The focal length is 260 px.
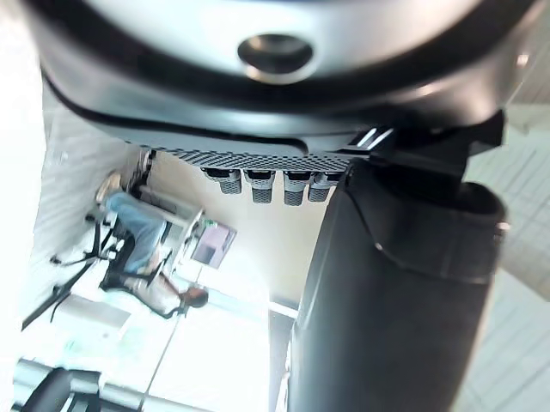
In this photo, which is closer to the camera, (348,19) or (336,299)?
(348,19)

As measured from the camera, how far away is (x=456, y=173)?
55 mm

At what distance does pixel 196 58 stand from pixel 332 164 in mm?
44

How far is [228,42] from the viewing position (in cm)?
4.7

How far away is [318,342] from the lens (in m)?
0.07

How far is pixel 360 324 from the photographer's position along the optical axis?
0.200 ft

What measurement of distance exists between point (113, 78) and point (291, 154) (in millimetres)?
42

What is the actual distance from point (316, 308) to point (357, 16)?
0.221ft

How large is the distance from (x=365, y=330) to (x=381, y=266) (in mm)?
16

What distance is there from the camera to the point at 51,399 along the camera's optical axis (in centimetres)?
138.4

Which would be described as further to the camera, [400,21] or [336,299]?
[336,299]

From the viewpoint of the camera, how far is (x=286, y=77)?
0.05m

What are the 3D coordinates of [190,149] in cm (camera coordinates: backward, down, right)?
(-7.0, -1.9, -2.6)

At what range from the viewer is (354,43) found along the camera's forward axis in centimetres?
4.7

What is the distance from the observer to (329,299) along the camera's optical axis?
69mm

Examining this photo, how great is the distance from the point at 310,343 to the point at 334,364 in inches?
0.41

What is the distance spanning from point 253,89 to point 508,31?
43mm

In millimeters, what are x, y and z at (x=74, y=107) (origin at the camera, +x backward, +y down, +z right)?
(-56, -25, -46)

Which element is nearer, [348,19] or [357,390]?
[348,19]

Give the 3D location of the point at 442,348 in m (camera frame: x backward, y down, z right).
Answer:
(-0.056, 0.028, 0.034)

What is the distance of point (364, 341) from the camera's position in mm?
61
